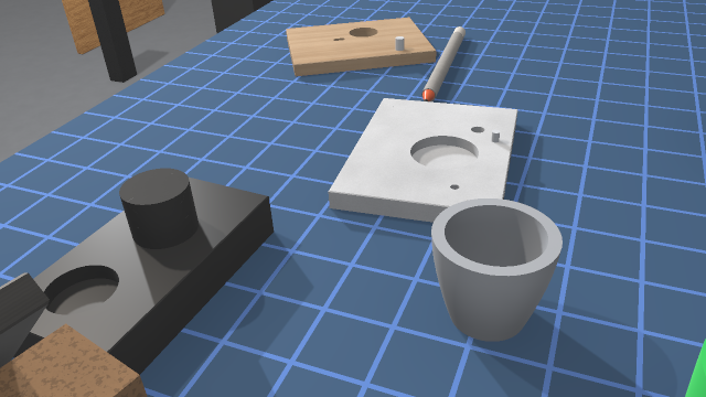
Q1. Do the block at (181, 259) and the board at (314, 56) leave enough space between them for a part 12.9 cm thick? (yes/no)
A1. yes

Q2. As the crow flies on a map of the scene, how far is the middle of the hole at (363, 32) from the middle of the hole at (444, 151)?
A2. 21.9 cm

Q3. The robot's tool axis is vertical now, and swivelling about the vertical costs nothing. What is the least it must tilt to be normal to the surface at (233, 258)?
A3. 90 deg

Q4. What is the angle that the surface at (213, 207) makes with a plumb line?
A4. 90 deg

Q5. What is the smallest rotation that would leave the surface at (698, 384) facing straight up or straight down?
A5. 89 deg

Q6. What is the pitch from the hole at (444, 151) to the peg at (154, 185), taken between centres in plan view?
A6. 15.9 cm

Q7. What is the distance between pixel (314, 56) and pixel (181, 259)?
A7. 26.7 cm

